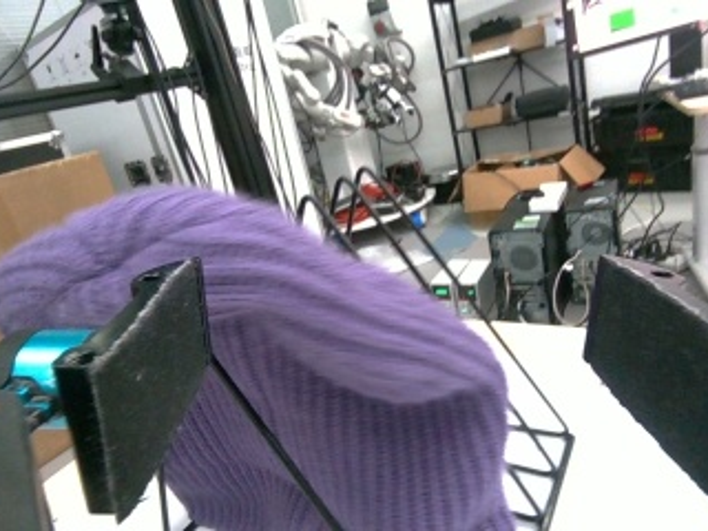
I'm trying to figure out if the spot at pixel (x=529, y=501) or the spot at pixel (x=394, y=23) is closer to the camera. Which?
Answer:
spot at pixel (x=529, y=501)
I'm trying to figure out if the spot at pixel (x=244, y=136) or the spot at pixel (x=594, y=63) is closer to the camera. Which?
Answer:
spot at pixel (x=244, y=136)
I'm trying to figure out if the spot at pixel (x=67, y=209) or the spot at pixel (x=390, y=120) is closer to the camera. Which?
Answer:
spot at pixel (x=67, y=209)
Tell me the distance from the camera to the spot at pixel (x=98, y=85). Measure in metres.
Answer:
0.99
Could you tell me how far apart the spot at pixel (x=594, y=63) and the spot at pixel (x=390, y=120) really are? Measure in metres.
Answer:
1.15
